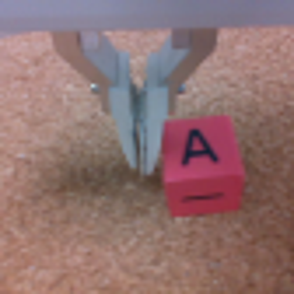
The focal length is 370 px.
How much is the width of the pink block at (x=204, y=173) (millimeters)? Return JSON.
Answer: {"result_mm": 32}
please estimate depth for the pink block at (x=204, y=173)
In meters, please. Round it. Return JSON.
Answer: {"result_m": 0.16}
